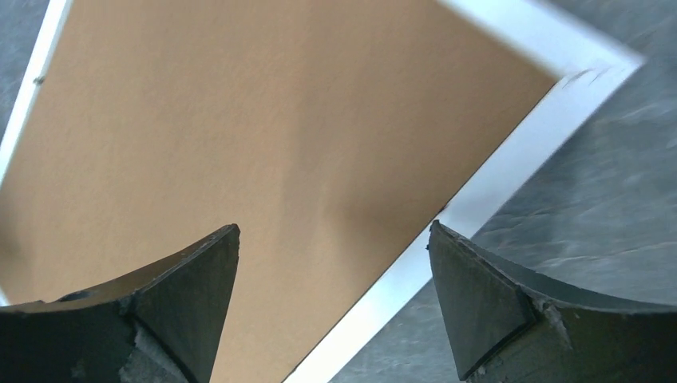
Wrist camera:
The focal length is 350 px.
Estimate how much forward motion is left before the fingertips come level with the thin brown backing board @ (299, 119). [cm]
7.8 centimeters
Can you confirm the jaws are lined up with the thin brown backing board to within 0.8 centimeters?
No
